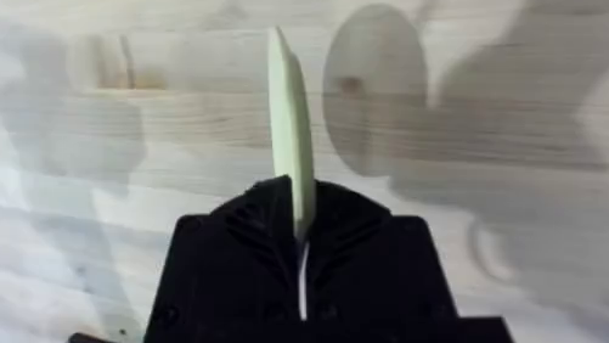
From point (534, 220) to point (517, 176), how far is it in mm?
32

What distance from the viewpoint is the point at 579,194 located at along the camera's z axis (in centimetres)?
27.5

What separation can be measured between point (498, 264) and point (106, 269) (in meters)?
0.382

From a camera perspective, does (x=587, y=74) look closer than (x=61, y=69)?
Yes

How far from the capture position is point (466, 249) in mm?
314

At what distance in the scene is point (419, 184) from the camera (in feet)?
1.022

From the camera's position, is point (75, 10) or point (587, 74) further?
point (75, 10)

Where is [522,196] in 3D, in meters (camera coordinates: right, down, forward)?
(0.140, 0.016, 0.289)

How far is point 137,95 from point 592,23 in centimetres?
33.3

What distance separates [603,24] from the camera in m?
0.242

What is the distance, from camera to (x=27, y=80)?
0.431m

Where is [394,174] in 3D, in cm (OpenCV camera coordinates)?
(6.3, 0.2, 31.6)

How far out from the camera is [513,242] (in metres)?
0.301

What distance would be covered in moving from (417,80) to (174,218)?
0.251m

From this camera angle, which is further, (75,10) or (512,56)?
(75,10)

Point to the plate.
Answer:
[291,127]

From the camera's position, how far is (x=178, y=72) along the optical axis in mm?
359

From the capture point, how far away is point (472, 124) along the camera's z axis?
0.936ft
